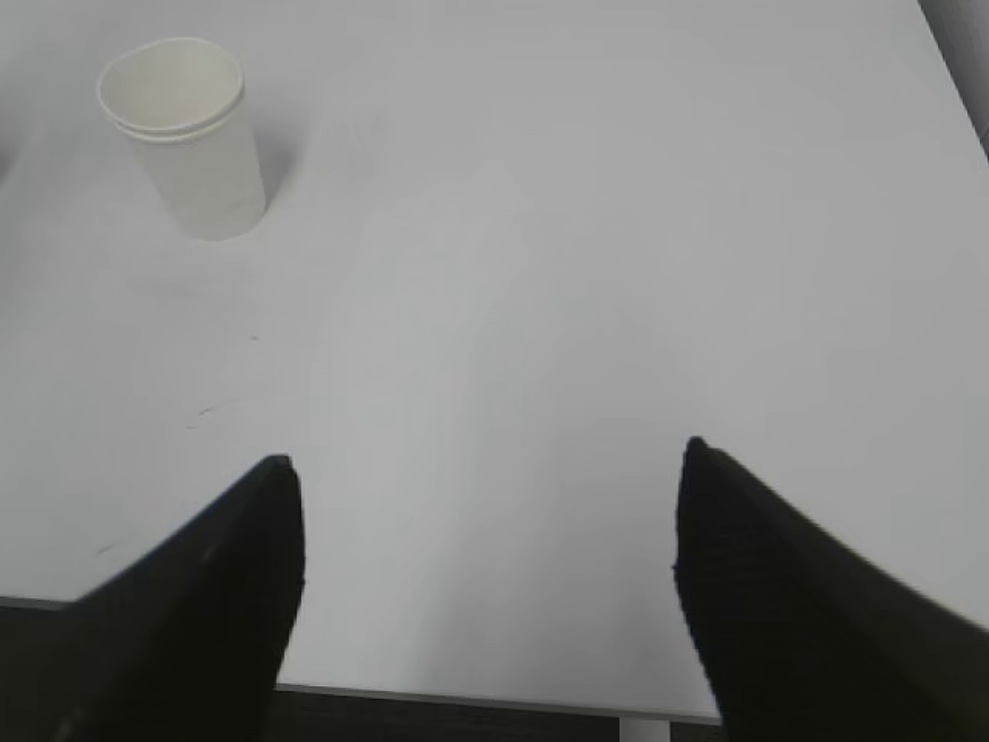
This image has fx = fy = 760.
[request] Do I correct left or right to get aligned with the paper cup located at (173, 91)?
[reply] Left.
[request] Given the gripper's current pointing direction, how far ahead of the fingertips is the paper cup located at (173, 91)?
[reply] 0.341 meters.
